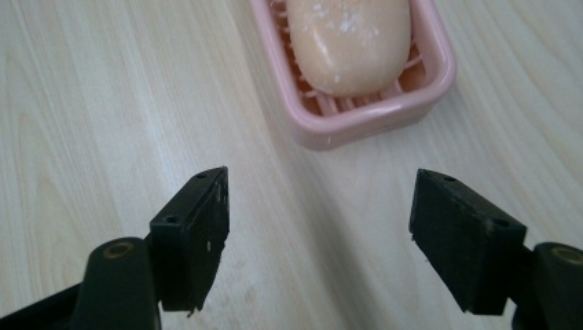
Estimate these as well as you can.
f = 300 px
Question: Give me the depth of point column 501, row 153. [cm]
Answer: 16.4cm

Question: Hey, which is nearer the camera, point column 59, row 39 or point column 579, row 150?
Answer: Point column 579, row 150

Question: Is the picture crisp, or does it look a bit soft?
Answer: It looks a bit soft and grainy, with fairly even, muted lighting.

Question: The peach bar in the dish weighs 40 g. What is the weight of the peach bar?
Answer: 40 g

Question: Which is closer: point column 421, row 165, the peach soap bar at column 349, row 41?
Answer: The peach soap bar at column 349, row 41

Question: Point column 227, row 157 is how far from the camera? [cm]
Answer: 17.2cm

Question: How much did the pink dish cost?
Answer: The photo doesn't show a price, so I can't tell what it cost.

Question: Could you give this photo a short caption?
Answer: A robot gripper reaches toward a peach soap bar in a pink dish on a pale wood-grain surface.

